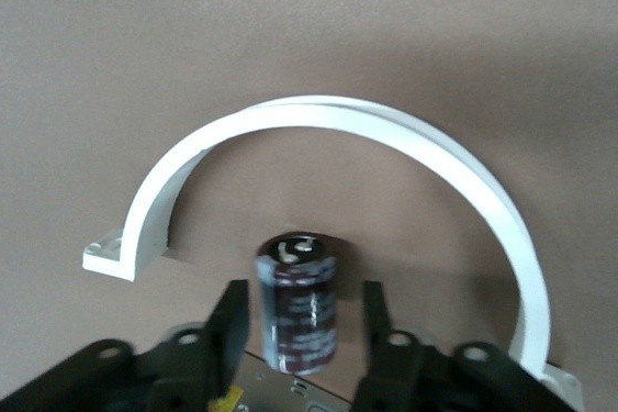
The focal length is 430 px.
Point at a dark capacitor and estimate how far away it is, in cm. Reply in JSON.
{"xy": [295, 319], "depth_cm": 14.9}
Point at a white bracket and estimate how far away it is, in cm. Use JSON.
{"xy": [338, 115], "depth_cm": 13.0}
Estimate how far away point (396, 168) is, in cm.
15.5
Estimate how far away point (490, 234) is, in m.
0.154
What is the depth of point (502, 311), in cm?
16.2
